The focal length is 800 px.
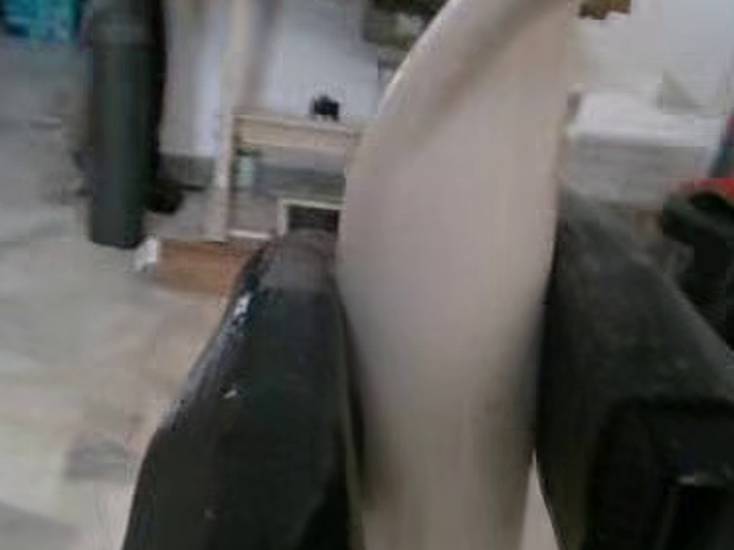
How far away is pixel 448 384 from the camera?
0.250ft

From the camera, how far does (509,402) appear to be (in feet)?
0.259

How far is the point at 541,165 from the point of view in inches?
2.82

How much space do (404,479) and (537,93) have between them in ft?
0.134

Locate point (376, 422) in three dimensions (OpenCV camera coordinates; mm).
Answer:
(1, 15, 81)

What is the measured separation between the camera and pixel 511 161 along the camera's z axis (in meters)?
0.070

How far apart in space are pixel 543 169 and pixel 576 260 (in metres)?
0.011

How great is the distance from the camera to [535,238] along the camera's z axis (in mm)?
73

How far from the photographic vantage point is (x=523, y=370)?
7.7cm

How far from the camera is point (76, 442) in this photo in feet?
3.829

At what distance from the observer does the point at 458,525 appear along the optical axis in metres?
0.088

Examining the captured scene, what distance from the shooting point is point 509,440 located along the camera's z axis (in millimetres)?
83

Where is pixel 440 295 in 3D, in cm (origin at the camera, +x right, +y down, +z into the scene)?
(0.7, 0.2, 7.2)

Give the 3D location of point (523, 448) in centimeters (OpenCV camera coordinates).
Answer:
(1.6, 1.8, 8.5)
